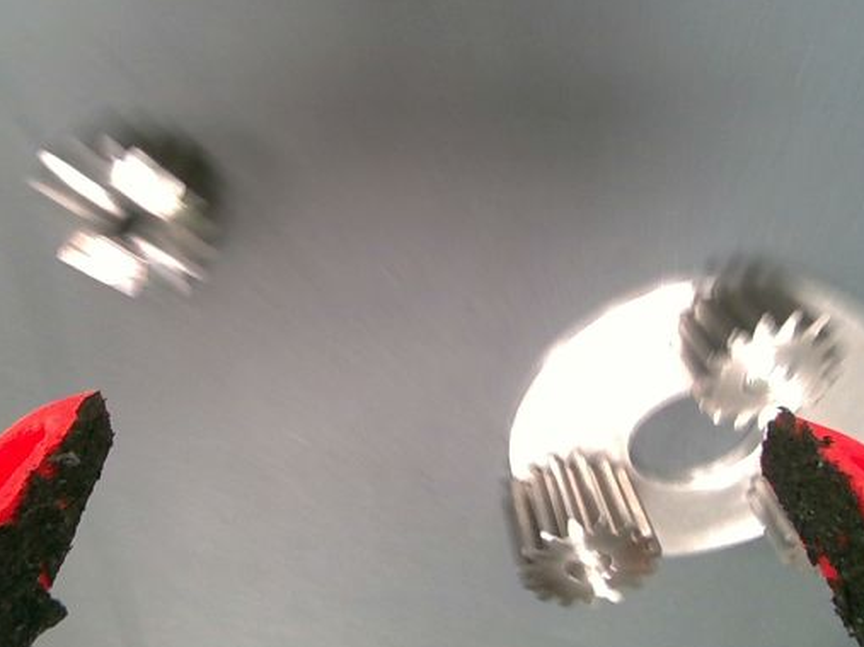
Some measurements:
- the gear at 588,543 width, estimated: 47 millimeters
